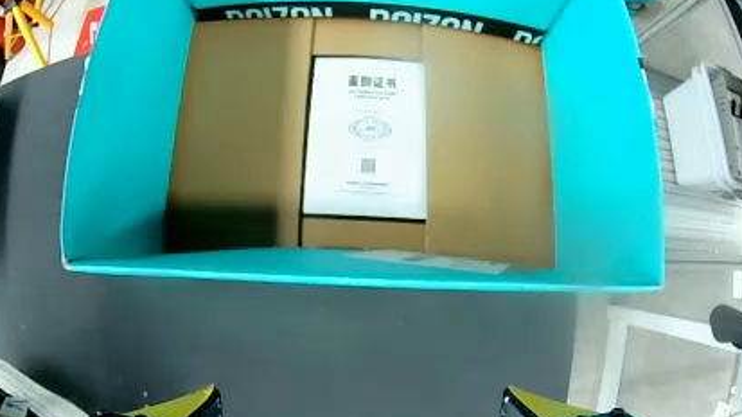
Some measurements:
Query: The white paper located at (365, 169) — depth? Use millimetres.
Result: 345 mm
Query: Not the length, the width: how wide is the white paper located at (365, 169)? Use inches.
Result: 4.4 in
